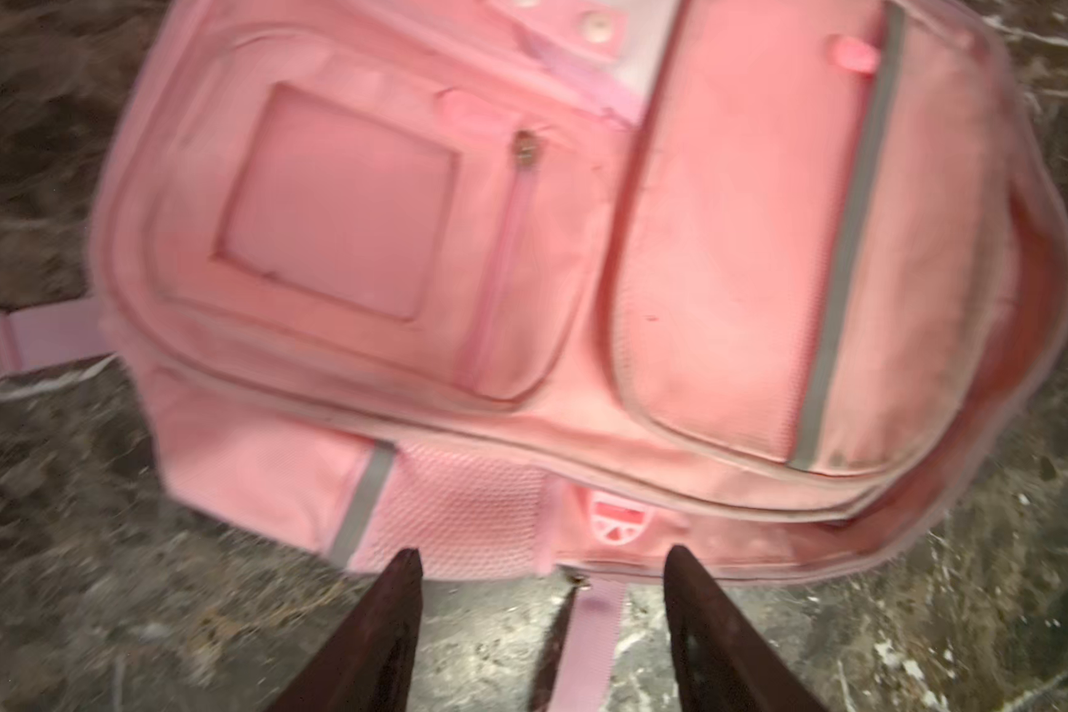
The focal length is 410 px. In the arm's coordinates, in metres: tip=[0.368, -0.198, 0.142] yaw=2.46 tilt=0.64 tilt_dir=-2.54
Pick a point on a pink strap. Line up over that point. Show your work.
Pink strap: at (590, 641)
Spot straight below the gripper: (490, 483)
Offset right in the picture ≈ 0.056 m
Offset up in the picture ≈ -0.083 m
Picture right, in the arm's axes = (cos(yaw), sin(yaw)) = (cos(2.46), sin(2.46)) = (-0.777, 0.630)
Picture up, in the arm's axes = (-sin(yaw), cos(yaw)) = (-0.630, -0.777)
Move = offset right × picture right + offset up × picture up = 0.056 × (-0.777, 0.630) + (-0.083) × (-0.630, -0.777) = (0.009, 0.100) m
New position = tip + move = (0.368, -0.198) + (0.009, 0.100) = (0.377, -0.098) m
Distance to move = √(0.009² + 0.100²) = 0.100 m
Lined up before the move (within 0.02 m)? 0.100 ≥ 0.02, so no
